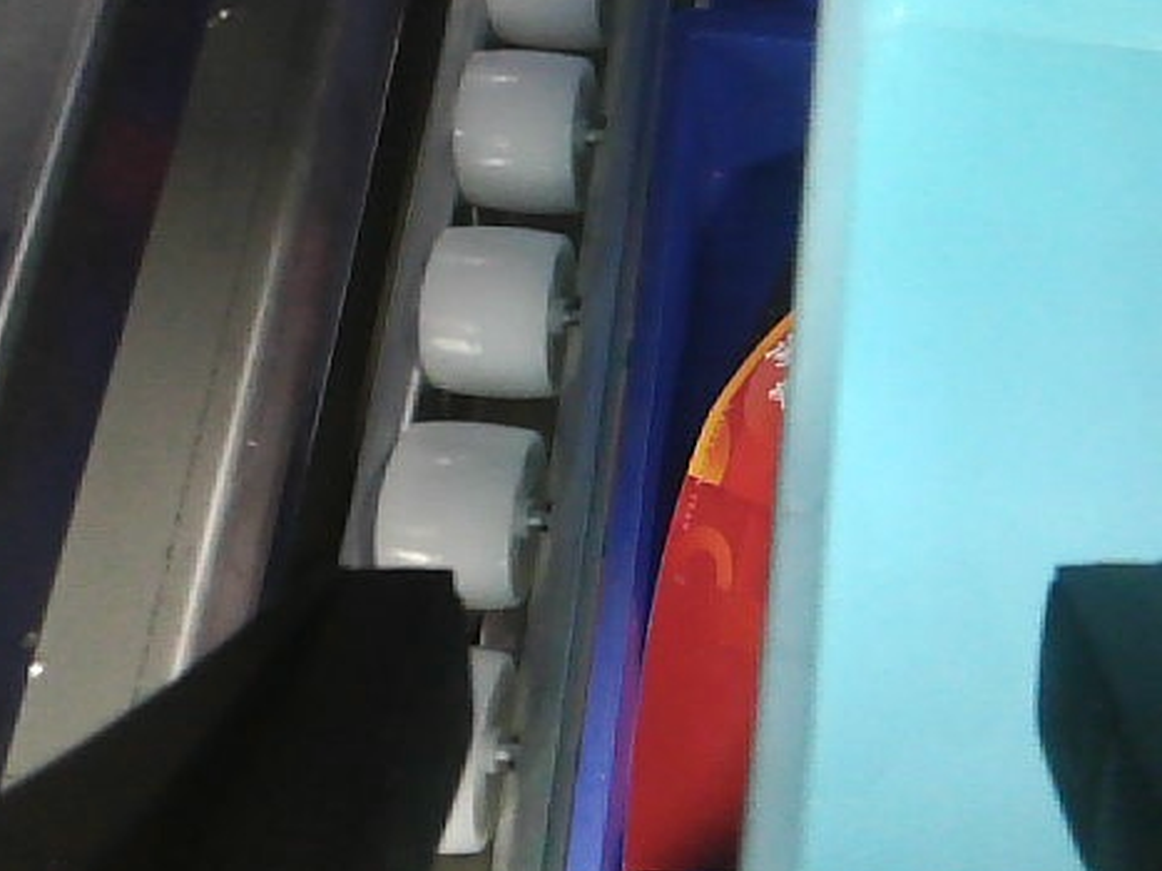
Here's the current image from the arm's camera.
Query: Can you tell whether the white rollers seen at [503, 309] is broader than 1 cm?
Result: Yes.
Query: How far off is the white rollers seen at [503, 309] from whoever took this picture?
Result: 233 mm.
